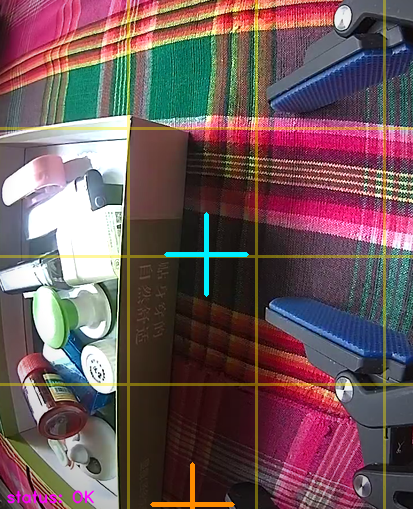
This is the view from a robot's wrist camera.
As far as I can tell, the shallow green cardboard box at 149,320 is 14.1 cm from the camera.
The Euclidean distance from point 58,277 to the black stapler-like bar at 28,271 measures 2.2 cm.
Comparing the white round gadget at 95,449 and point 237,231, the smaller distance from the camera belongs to point 237,231.
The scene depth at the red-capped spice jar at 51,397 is 17.8 cm.
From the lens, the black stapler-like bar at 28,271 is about 17.8 cm away.
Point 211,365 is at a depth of 15.1 cm.
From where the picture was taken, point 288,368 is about 13.1 cm away.
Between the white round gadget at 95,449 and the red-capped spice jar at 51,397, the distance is 4.2 cm.
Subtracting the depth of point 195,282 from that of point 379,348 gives -7.6 cm.
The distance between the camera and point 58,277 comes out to 17.2 cm.
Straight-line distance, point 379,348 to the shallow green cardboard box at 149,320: 9.2 cm.
